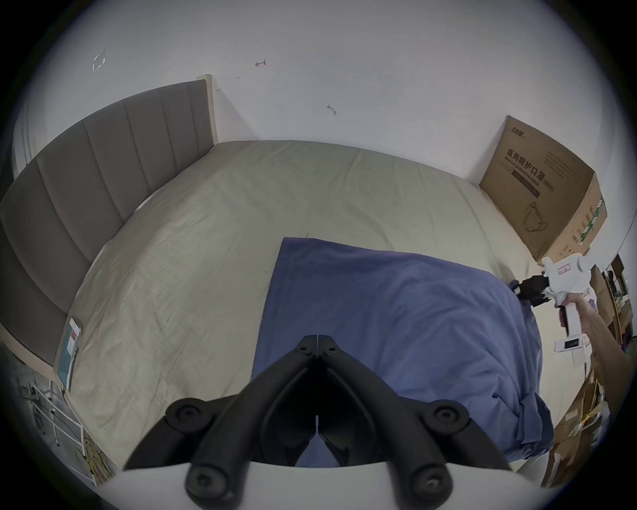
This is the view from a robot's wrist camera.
The shirt at (x=395, y=327) is at a depth of 10 inches.
From where the picture was taken, the surface at (x=292, y=141) is about 30 inches away.
Along the camera's viewing axis, the surface at (x=227, y=395) is 7 inches out.
The surface at (x=263, y=100) appears at a camera distance of 25 inches.
In this image, the depth of the surface at (x=351, y=373) is roughly 3 inches.
In the real scene, the surface at (x=263, y=100) and the shirt at (x=395, y=327) are separated by 38 inches, point to point.
Measured from the camera, the surface at (x=442, y=343) is 9 inches away.
